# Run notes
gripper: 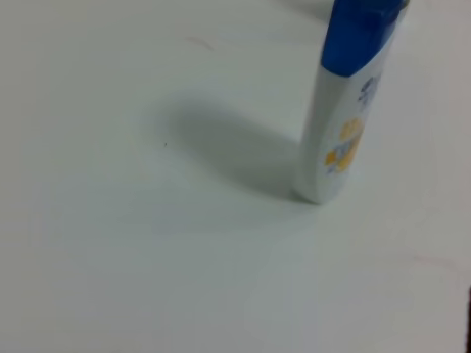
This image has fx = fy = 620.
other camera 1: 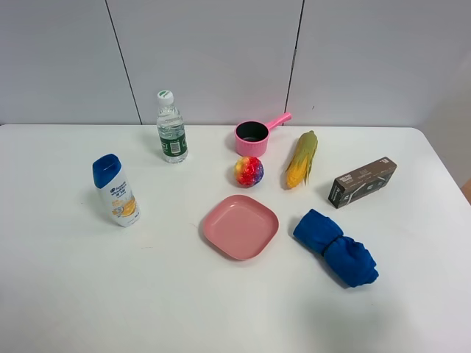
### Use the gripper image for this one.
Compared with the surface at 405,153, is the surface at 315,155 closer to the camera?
yes

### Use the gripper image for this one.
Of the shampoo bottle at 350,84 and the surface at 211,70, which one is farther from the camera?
surface at 211,70

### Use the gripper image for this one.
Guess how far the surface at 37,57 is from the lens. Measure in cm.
52.1

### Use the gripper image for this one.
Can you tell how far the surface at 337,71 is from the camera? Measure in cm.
34.7

